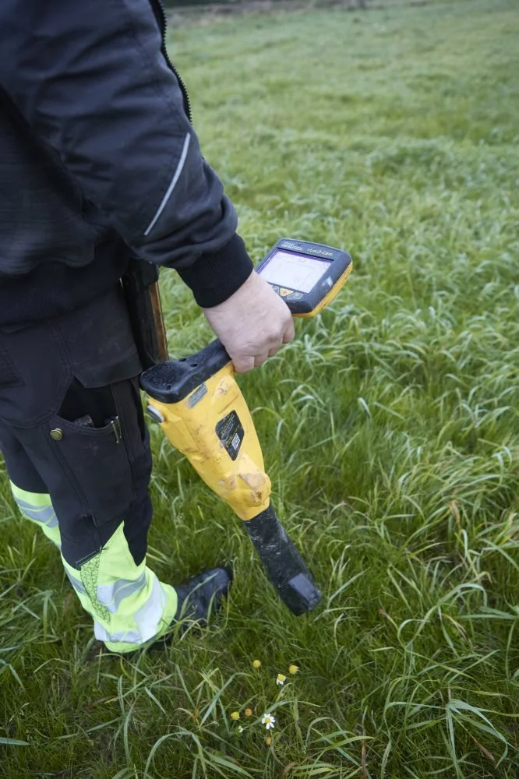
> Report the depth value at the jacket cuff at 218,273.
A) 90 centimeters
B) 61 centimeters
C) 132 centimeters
C) 132 centimeters
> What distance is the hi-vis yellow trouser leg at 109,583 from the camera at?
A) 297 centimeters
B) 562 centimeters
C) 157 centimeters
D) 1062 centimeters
C) 157 centimeters
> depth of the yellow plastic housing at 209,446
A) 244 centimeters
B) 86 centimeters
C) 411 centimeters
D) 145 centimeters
D) 145 centimeters
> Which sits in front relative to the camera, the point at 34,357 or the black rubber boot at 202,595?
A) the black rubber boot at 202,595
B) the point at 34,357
B) the point at 34,357
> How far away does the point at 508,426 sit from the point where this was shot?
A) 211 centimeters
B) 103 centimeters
A) 211 centimeters
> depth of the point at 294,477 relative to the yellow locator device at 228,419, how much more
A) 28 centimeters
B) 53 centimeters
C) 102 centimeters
B) 53 centimeters
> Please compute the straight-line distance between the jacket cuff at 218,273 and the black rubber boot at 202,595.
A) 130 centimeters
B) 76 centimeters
B) 76 centimeters
